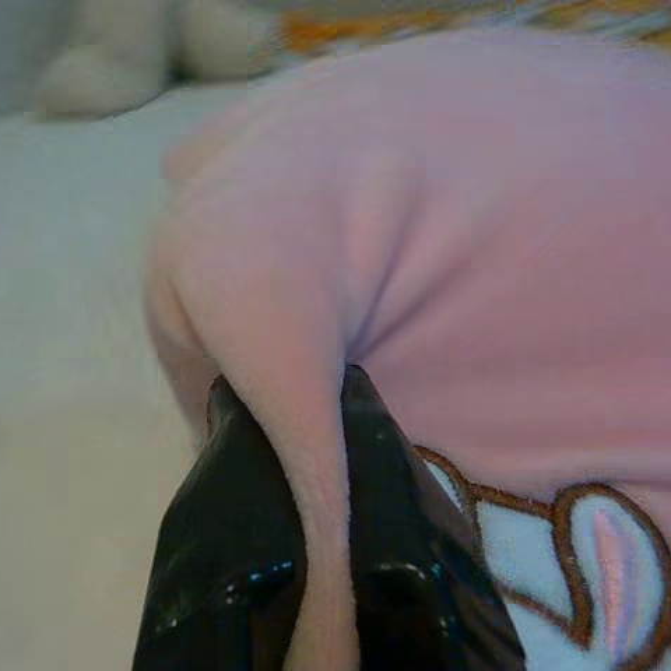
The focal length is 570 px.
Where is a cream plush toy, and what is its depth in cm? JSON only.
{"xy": [125, 49], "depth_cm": 92.7}
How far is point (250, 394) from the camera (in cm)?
7.2
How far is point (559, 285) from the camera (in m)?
0.109
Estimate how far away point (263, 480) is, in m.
0.062
